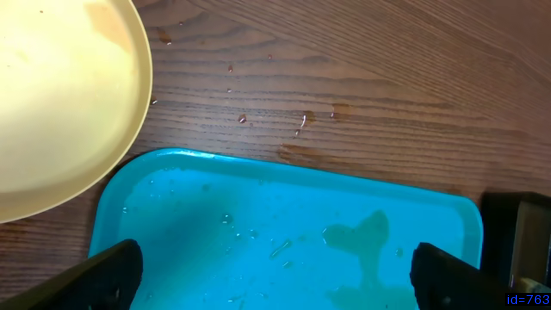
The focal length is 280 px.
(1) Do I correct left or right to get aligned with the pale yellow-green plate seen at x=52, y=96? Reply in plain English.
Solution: Measured against the claw, the pale yellow-green plate seen at x=52, y=96 lies left.
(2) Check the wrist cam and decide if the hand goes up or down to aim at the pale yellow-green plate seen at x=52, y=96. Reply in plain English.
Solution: To be aimed dead at the pale yellow-green plate seen at x=52, y=96, I should move in my camera view up.
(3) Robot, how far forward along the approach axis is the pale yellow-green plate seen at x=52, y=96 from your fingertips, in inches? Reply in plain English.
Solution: The remaining forward travel before the fingers are even with the pale yellow-green plate seen at x=52, y=96 is 4.2 inches.
